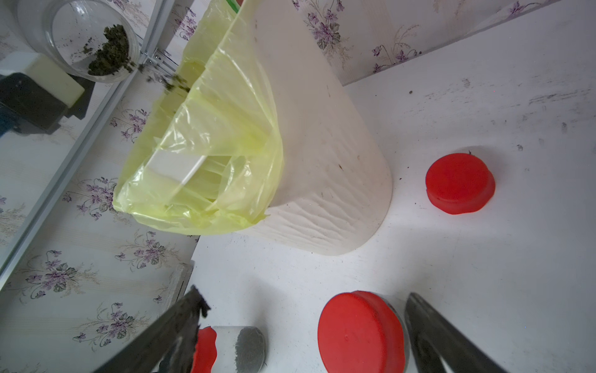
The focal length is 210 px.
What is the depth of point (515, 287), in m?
0.21
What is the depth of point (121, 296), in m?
0.65
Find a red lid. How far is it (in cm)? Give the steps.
Position in the image: (460, 180)
Opposite edges: (456, 153), (464, 212)
Apparent size = sqrt((464 - 456)^2 + (212 - 153)^2) = 60 px
Actual size ≈ 7.0 cm
Distance from the camera = focal length * actual size / apparent size = 210 * 7.0 / 60 = 24.5 cm
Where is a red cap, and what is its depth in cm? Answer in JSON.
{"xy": [205, 351], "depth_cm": 30.6}
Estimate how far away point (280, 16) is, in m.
0.15
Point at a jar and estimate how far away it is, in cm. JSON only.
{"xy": [230, 347], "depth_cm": 33.1}
